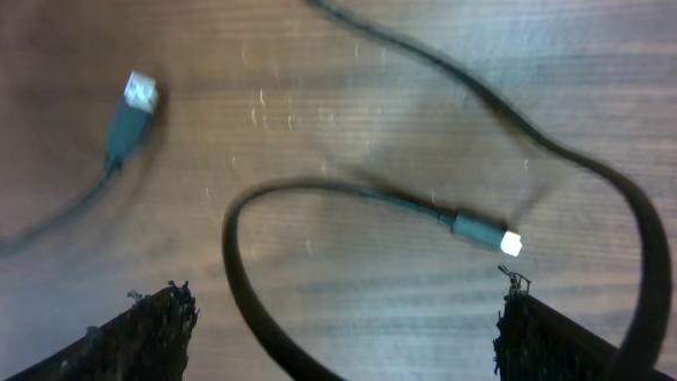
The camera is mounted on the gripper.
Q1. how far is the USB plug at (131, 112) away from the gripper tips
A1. Around 174 millimetres to the USB plug at (131, 112).

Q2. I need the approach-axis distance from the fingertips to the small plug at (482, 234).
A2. Still 73 millimetres.

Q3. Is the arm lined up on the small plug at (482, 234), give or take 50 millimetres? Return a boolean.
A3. False

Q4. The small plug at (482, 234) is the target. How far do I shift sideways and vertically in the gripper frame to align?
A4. Shift 60 millimetres to the right and 26 millimetres down.

